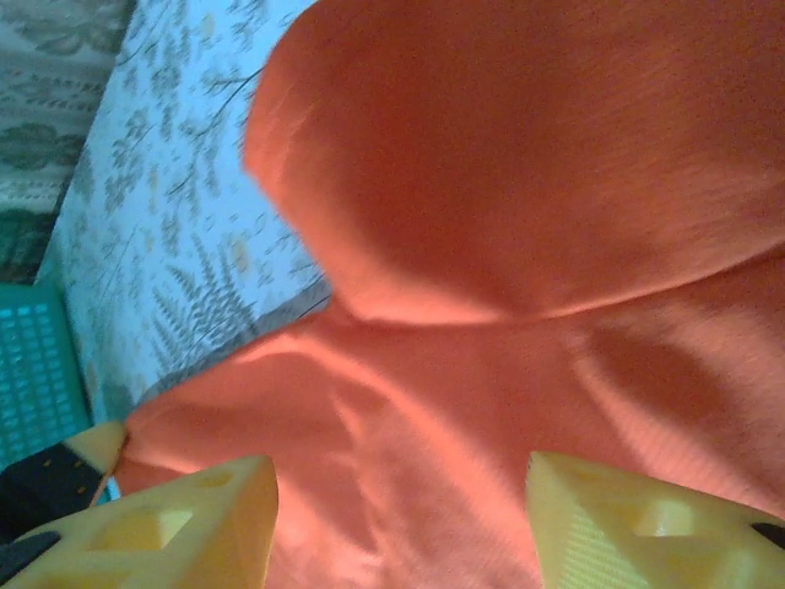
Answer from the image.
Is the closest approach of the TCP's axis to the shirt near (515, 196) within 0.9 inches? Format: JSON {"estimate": false}
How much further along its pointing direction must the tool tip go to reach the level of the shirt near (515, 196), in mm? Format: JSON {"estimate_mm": 36}
